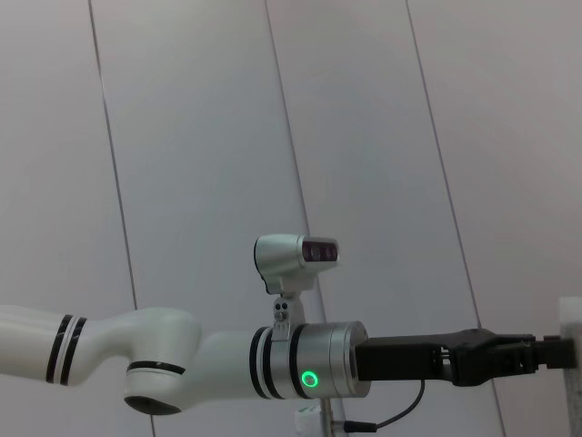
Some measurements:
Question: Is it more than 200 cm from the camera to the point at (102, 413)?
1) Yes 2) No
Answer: 2) No

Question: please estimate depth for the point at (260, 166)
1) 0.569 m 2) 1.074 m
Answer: 2) 1.074 m

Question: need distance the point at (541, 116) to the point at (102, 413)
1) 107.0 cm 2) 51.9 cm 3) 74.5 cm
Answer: 3) 74.5 cm

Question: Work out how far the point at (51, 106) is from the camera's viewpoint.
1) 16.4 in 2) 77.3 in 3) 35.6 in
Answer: 3) 35.6 in

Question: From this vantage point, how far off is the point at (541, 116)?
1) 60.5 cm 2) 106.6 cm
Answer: 1) 60.5 cm

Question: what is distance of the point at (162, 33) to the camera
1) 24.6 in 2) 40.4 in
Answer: 2) 40.4 in

